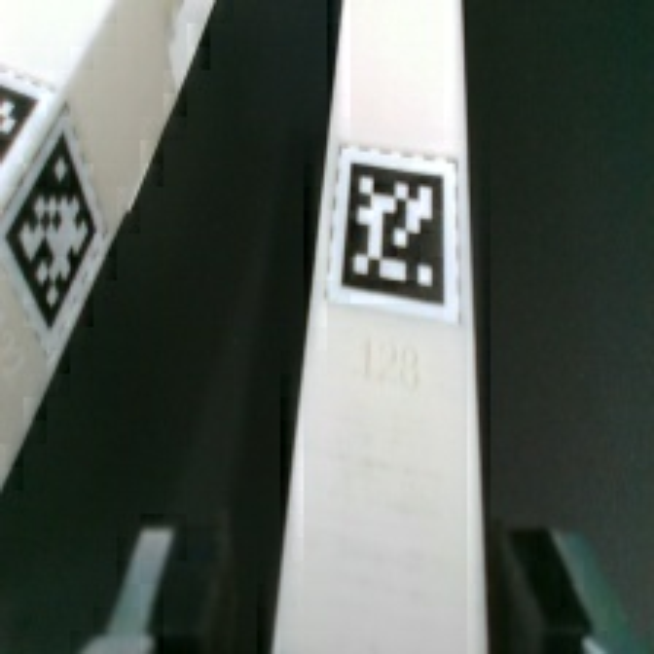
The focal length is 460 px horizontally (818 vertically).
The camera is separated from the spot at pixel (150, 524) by 0.104 m.
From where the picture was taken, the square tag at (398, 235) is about 0.094 m away.
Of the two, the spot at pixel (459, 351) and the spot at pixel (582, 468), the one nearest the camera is the spot at pixel (459, 351).
